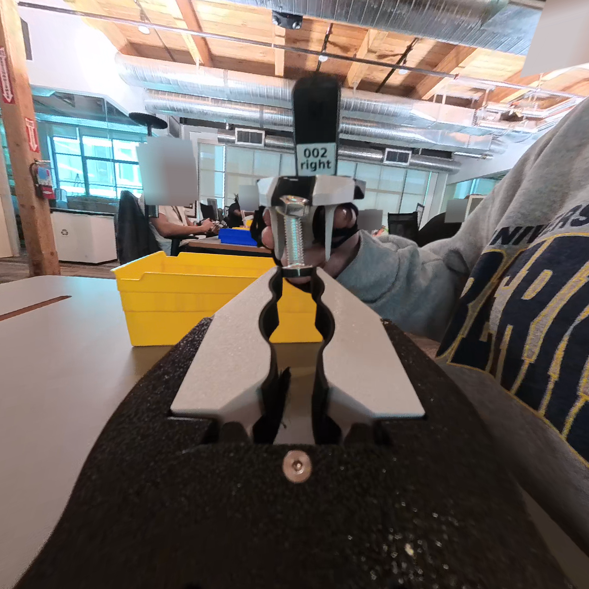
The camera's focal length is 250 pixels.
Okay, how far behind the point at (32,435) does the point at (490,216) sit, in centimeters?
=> Around 13.6 cm.
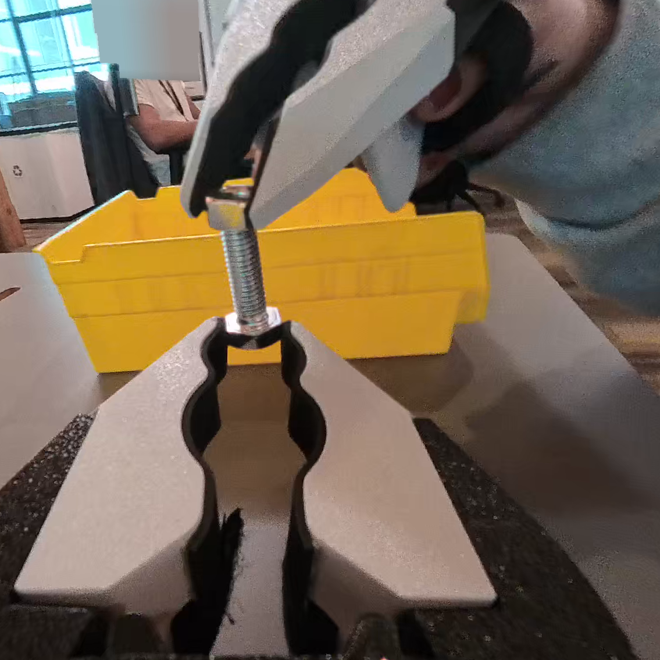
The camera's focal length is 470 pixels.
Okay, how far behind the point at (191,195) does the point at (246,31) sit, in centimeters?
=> Around 2.1 cm.
